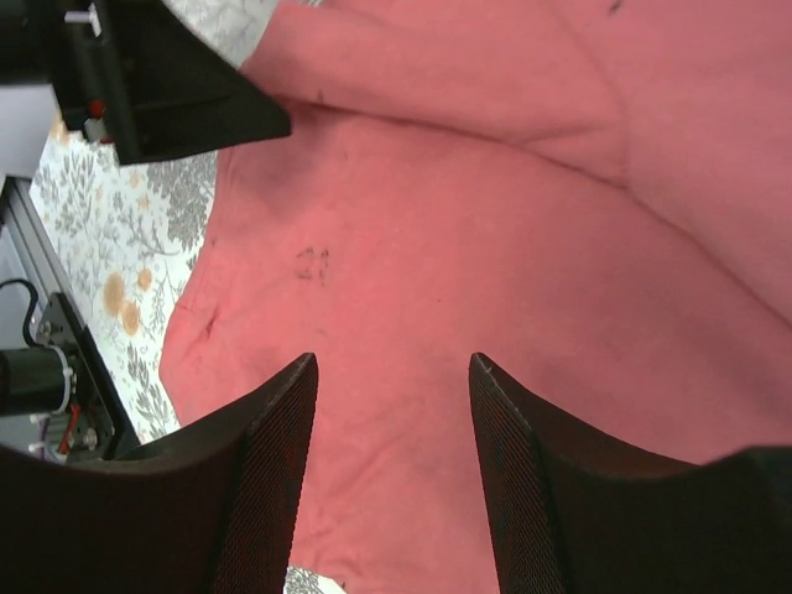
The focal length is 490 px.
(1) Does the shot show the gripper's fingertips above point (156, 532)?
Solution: yes
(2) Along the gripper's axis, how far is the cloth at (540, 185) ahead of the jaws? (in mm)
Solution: 98
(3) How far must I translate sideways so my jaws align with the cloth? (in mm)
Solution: 65 right
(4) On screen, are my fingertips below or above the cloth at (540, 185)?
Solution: below
